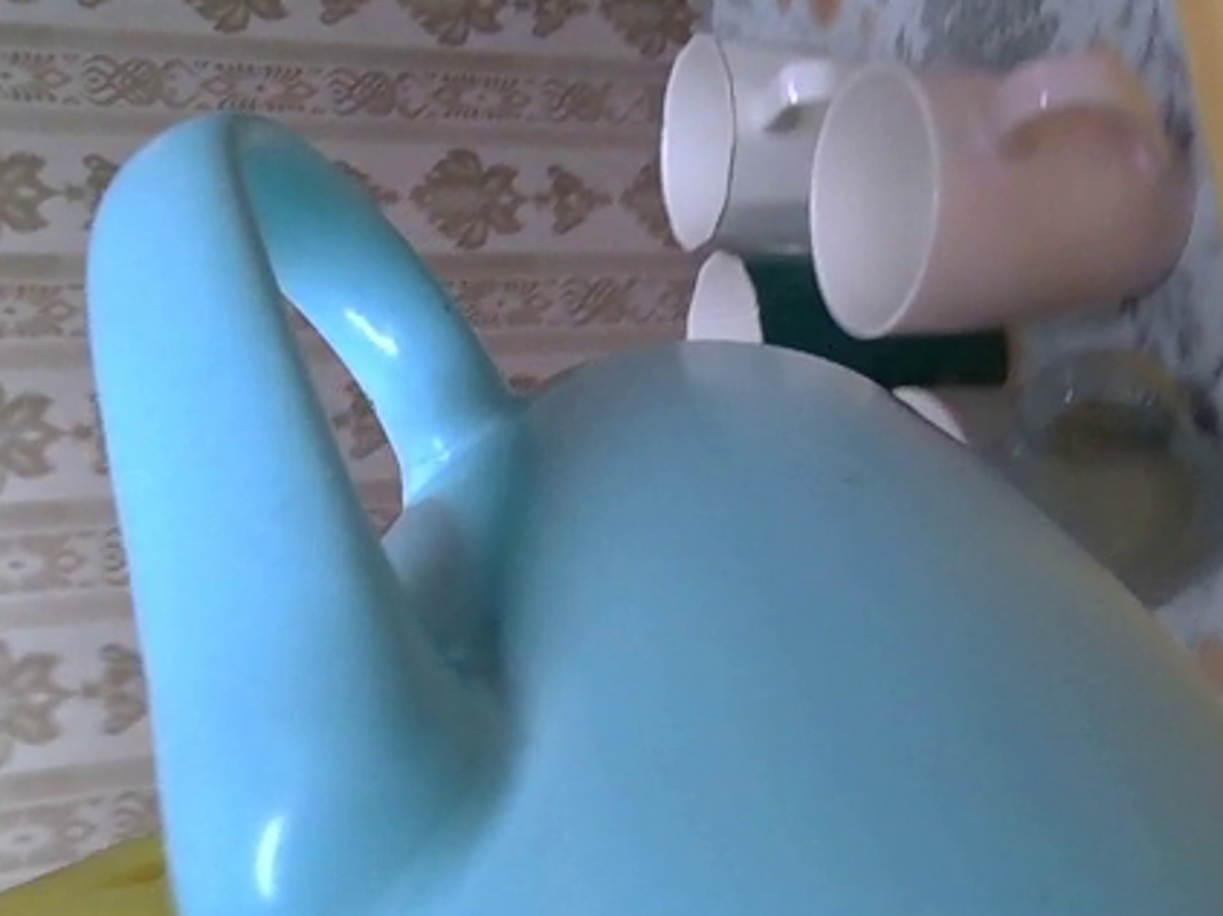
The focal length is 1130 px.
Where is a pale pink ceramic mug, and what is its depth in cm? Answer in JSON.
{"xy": [981, 198], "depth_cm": 30.8}
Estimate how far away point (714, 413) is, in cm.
8.6
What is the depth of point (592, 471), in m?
0.080
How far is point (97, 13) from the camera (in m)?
0.666
